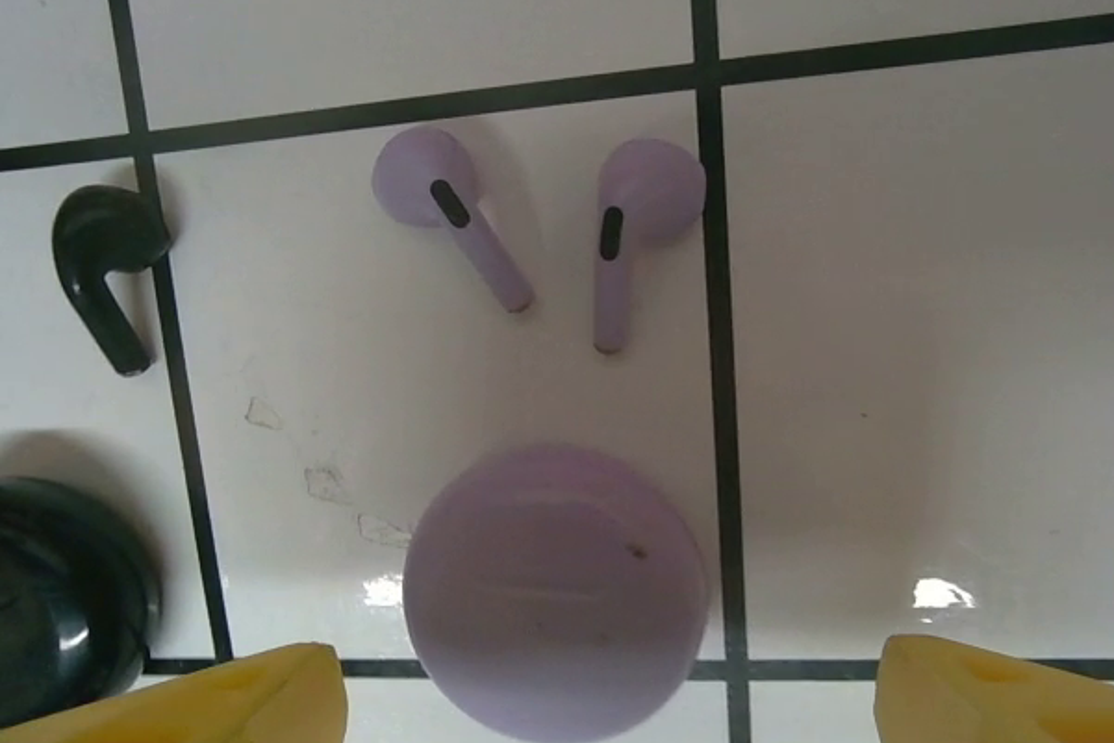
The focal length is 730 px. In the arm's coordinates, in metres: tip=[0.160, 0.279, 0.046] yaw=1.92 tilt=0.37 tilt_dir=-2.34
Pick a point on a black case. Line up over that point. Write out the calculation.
Black case: pixel (56, 595)
Where the gripper would land: (627, 617)
Gap right in the picture ~ -0.101 m
Gap up in the picture ~ 0.000 m
Picture right, in the arm's axes = (cos(yaw), sin(yaw)) = (cos(1.92), sin(1.92)) = (-0.342, 0.940)
Picture up, in the arm's axes = (-sin(yaw), cos(yaw)) = (-0.940, -0.342)
Move = gap right * picture right + gap up * picture up = -0.101 * (-0.342, 0.940) + 0.000 * (-0.940, -0.342) = (0.035, -0.095) m
New position = tip + move = (0.160, 0.279) + (0.035, -0.095) = (0.195, 0.184) m
Length of the move = sqrt(0.035**2 + (-0.095)**2) = 0.101 m
Lined up to begin with (within 0.02 m)? 0.101 >= 0.02, so no
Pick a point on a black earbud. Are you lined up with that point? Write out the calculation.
Black earbud: pixel (108, 264)
Where the gripper would land: (627, 617)
Gap right in the picture ~ -0.090 m
Gap up in the picture ~ 0.057 m
Picture right, in the arm's axes = (cos(yaw), sin(yaw)) = (cos(1.92), sin(1.92)) = (-0.342, 0.940)
Picture up, in the arm's axes = (-sin(yaw), cos(yaw)) = (-0.940, -0.342)
Move = gap right * picture right + gap up * picture up = -0.090 * (-0.342, 0.940) + 0.057 * (-0.940, -0.342) = (-0.023, -0.104) m
New position = tip + move = (0.160, 0.279) + (-0.023, -0.104) = (0.137, 0.175) m
Length of the move = sqrt((-0.023)**2 + (-0.104)**2) = 0.107 m
Lined up (within 0.02 m)? 0.107 >= 0.02, so no
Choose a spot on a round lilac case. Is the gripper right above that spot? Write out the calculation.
Round lilac case: pixel (558, 549)
Where the gripper would land: (627, 617)
Gap right in the picture ~ -0.010 m
Gap up in the picture ~ 0.011 m
Picture right, in the arm's axes = (cos(yaw), sin(yaw)) = (cos(1.92), sin(1.92)) = (-0.342, 0.940)
Picture up, in the arm's axes = (-sin(yaw), cos(yaw)) = (-0.940, -0.342)
Move = gap right * picture right + gap up * picture up = -0.010 * (-0.342, 0.940) + 0.011 * (-0.940, -0.342) = (-0.007, -0.013) m
New position = tip + move = (0.160, 0.279) + (-0.007, -0.013) = (0.153, 0.266) m
Length of the move = sqrt((-0.007)**2 + (-0.013)**2) = 0.015 m
Lined up (within 0.02 m)? 0.015 < 0.02, so yes
